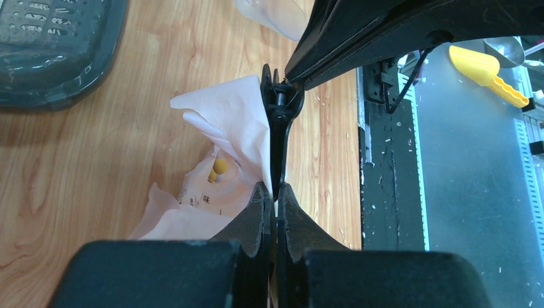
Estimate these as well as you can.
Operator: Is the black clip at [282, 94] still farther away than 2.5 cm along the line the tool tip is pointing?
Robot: Yes
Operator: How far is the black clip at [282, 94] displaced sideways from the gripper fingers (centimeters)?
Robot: Right by 0.4 cm
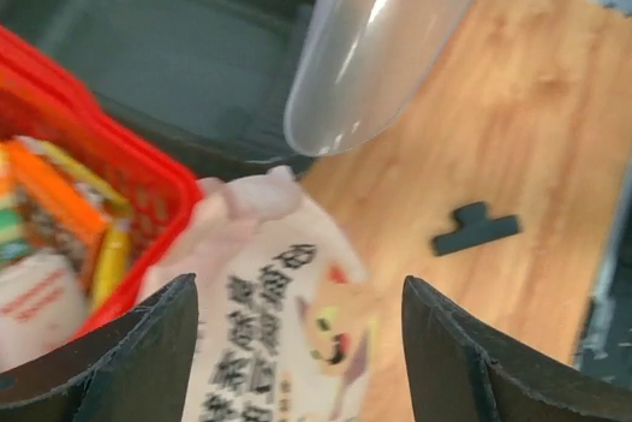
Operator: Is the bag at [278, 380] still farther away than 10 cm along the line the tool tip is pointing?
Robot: No
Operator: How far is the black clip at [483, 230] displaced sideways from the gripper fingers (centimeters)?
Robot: Right by 19.1 cm
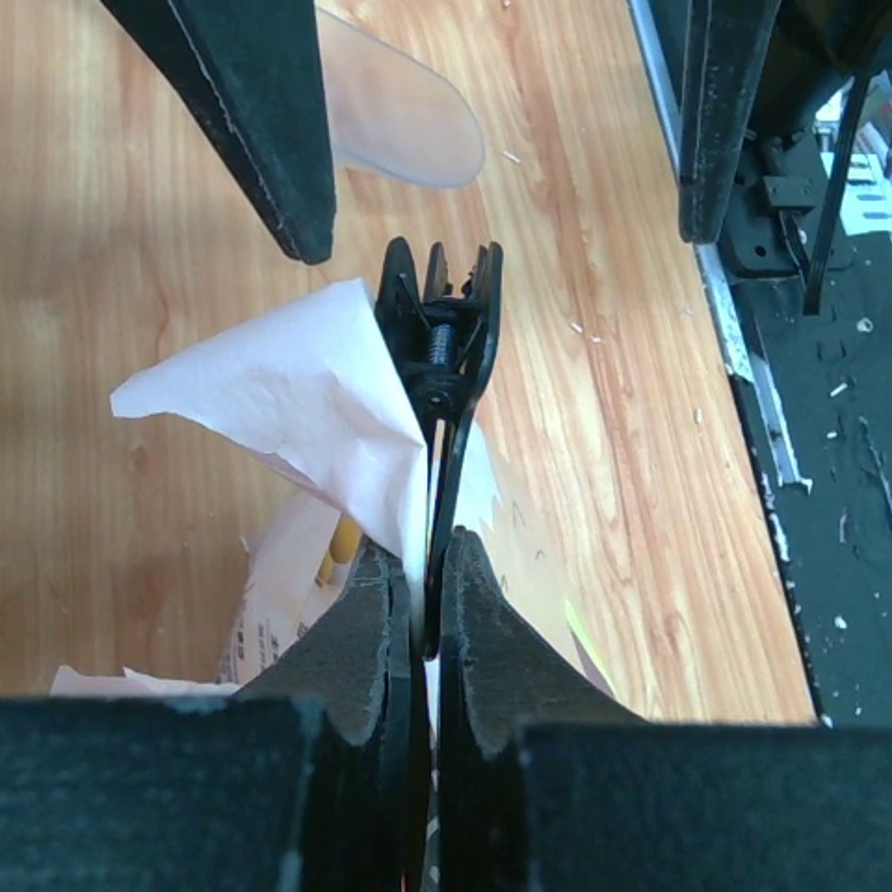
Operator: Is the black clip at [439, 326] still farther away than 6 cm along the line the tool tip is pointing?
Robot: No
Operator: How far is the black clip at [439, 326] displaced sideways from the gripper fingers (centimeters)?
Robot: Right by 0.2 cm
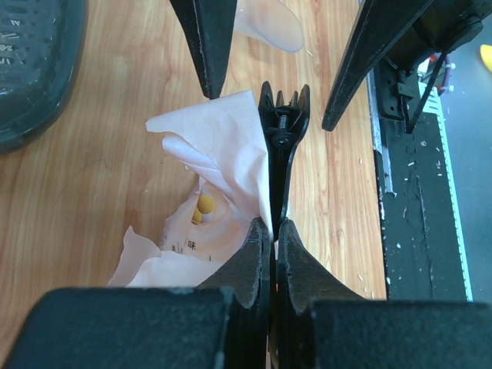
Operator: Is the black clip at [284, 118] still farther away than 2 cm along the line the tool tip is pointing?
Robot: Yes
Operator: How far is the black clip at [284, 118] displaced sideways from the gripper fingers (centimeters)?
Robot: Right by 0.4 cm
